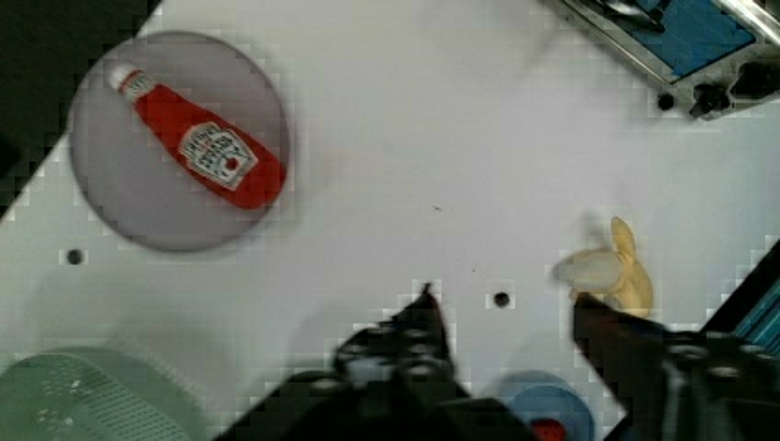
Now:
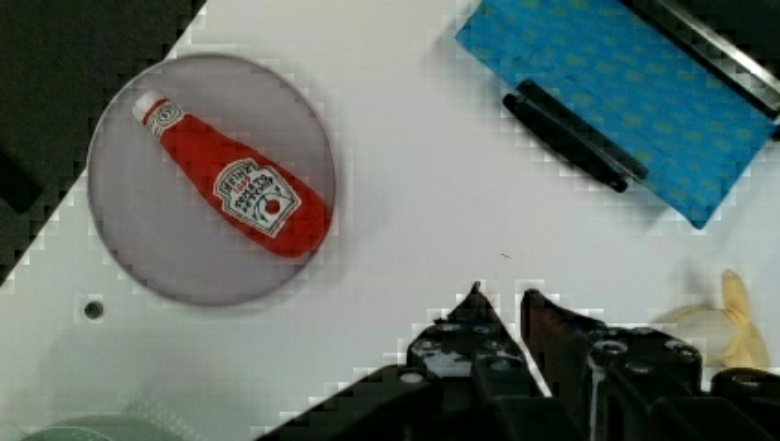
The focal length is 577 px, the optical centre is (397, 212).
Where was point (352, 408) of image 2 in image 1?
on the gripper
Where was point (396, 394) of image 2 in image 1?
on the gripper
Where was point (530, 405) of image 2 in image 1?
on the gripper
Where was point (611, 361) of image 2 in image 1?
on the gripper
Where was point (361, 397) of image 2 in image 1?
on the gripper
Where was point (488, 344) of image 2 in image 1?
on the gripper
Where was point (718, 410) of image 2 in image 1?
on the gripper
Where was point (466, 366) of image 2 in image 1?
on the gripper
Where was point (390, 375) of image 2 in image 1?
on the gripper
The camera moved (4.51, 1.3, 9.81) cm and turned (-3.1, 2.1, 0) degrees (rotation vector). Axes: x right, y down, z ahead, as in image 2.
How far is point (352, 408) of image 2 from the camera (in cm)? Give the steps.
In image 1: it moves with the camera, so can't triangulate
Estimated depth ≈ 9.7 cm
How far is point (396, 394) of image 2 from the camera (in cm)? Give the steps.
In image 1: it moves with the camera, so can't triangulate
Estimated depth ≈ 10.1 cm
